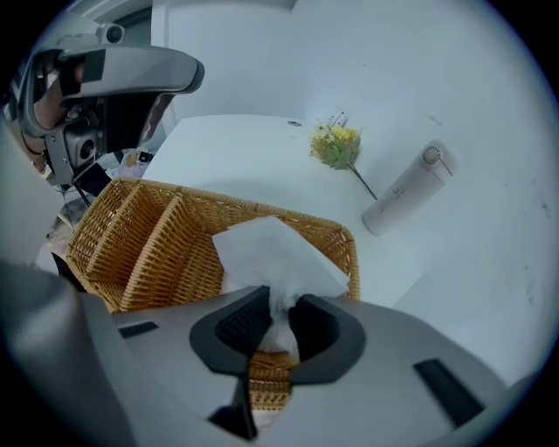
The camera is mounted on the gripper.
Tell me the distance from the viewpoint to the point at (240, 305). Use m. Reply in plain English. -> The camera is separated from the point at (240, 305) by 0.069 m.
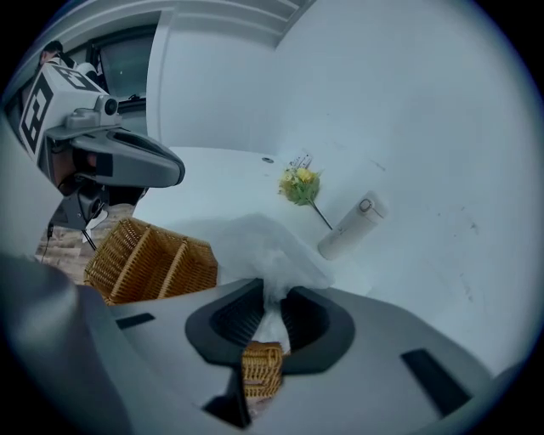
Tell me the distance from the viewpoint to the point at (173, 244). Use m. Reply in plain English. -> The camera is separated from the point at (173, 244) by 0.170 m.
